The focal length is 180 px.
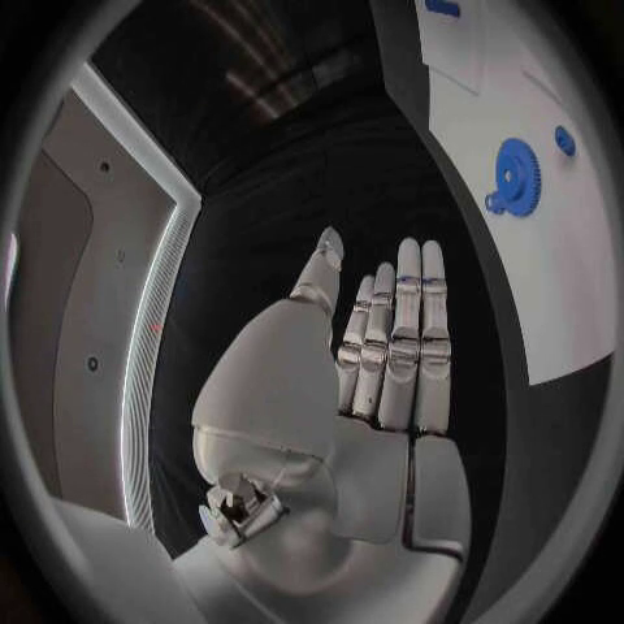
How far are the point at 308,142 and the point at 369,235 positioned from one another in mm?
830

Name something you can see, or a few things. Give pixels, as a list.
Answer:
- gear (516,173)
- board (560,285)

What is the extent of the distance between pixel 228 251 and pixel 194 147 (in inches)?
39.94

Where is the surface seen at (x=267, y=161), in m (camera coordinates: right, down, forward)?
(-0.356, -0.923, 1.135)

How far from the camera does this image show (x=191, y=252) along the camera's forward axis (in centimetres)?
121.2

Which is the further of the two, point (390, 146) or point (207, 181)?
point (207, 181)

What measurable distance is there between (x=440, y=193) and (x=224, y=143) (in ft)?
5.162

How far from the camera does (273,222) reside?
0.891 m

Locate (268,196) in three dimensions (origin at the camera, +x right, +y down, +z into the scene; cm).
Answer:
(-28.1, -57.3, 98.5)

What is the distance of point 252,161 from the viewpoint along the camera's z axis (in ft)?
4.065

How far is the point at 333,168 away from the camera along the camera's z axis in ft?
2.749

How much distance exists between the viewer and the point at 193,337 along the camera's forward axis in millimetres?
913

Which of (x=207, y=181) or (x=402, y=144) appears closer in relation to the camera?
(x=402, y=144)

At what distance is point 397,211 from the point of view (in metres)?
0.629

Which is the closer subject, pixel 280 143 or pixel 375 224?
pixel 375 224

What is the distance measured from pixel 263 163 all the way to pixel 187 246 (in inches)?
34.20

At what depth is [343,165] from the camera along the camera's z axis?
81.7 cm

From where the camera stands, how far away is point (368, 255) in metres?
0.631
